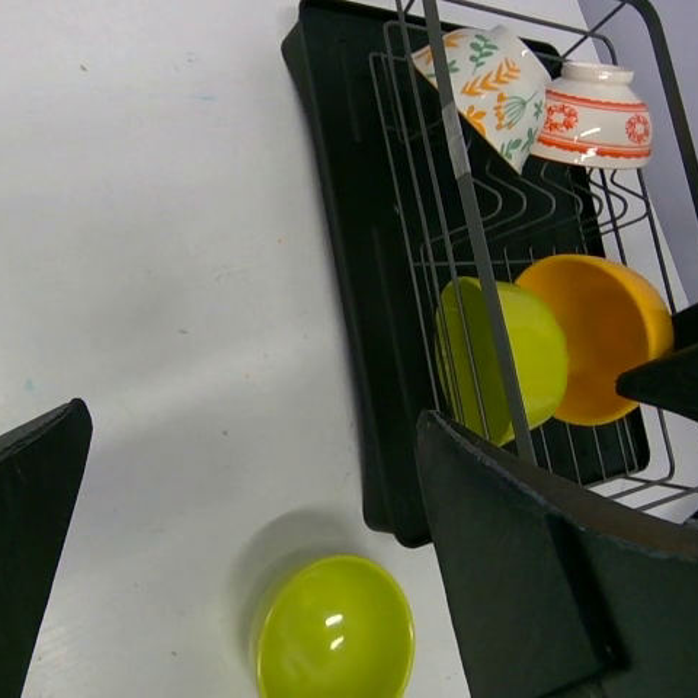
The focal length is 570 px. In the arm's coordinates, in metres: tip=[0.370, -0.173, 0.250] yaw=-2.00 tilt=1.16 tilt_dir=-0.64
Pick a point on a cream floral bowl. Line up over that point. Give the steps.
Cream floral bowl: pixel (500, 80)
Spot straight below the gripper: (102, 456)
Error right in the picture ≈ 0.202 m
Error up in the picture ≈ 0.236 m
Picture right, in the arm's axes = (cos(yaw), sin(yaw)) = (cos(-2.00), sin(-2.00)) = (-0.416, -0.909)
Picture up, in the arm's axes = (-sin(yaw), cos(yaw)) = (0.909, -0.416)
Move = error right × picture right + error up × picture up = 0.202 × (-0.416, -0.909) + 0.236 × (0.909, -0.416) = (0.130, -0.282) m
Goal = tip + move = (0.370, -0.173) + (0.130, -0.282) = (0.500, -0.455) m
Distance to move = √(0.130² + (-0.282)²) = 0.311 m
Lined up already (within 0.02 m)? 0.311 ≥ 0.02, so no
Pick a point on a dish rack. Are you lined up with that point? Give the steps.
Dish rack: pixel (394, 247)
Spot straight below the gripper: (102, 456)
Error right in the picture ≈ 0.204 m
Error up in the picture ≈ 0.166 m
Picture right, in the arm's axes = (cos(yaw), sin(yaw)) = (cos(-2.00), sin(-2.00)) = (-0.416, -0.909)
Picture up, in the arm's axes = (-sin(yaw), cos(yaw)) = (0.909, -0.416)
Move = error right × picture right + error up × picture up = 0.204 × (-0.416, -0.909) + 0.166 × (0.909, -0.416) = (0.066, -0.254) m
Goal = tip + move = (0.370, -0.173) + (0.066, -0.254) = (0.436, -0.427) m
Distance to move = √(0.066² + (-0.254)²) = 0.262 m
Lined up (within 0.02 m)? 0.262 ≥ 0.02, so no
